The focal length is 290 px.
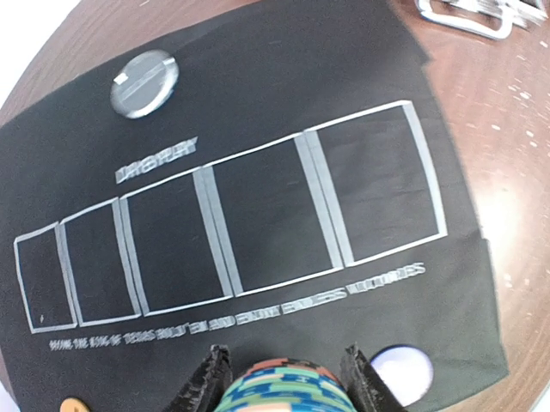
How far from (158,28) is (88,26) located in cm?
11.9

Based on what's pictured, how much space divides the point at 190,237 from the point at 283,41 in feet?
0.539

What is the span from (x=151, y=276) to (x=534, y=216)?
31.3cm

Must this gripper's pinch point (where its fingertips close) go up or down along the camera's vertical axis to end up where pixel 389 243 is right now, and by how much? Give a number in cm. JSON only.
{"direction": "up", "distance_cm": 3.3}

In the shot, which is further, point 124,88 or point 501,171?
point 124,88

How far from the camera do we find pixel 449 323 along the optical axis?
6.71 inches

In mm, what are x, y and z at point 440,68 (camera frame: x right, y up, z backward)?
(134, 125, -200)

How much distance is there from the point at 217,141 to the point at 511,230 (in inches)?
9.43

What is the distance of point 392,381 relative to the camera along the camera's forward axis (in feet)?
0.551

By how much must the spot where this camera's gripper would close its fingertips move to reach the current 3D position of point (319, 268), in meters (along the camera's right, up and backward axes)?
(0.023, 0.017, -0.093)

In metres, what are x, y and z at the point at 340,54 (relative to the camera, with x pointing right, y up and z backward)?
(0.042, 0.117, -0.186)

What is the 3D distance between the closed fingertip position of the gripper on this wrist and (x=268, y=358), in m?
0.103

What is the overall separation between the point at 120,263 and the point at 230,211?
10.0cm

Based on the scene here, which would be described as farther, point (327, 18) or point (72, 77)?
point (72, 77)

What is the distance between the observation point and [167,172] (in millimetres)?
204

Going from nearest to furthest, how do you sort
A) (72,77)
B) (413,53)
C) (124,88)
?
(413,53)
(124,88)
(72,77)

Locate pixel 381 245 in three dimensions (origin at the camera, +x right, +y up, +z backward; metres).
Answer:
(0.064, -0.020, -0.182)

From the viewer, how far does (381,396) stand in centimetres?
6.1

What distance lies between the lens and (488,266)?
17.3cm

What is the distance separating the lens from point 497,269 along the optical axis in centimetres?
17.9

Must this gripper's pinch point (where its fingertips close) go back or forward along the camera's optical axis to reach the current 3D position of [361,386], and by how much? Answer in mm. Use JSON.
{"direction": "back", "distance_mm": 26}

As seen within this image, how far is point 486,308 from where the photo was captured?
0.168 m

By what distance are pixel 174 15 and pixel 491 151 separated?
31.7 cm

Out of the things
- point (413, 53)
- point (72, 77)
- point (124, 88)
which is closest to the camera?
point (413, 53)

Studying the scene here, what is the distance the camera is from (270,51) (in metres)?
0.199

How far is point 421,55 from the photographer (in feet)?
0.594
